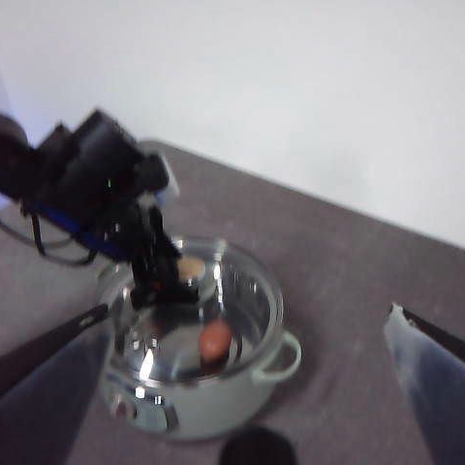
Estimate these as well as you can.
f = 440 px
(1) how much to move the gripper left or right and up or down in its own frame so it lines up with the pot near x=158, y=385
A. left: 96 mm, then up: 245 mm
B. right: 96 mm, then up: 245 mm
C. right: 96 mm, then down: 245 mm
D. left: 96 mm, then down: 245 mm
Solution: D
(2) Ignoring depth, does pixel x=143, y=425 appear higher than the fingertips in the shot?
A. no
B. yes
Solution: A
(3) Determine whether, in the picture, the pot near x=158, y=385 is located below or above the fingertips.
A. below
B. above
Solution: A
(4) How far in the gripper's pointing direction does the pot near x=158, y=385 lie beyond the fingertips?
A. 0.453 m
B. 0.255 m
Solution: B
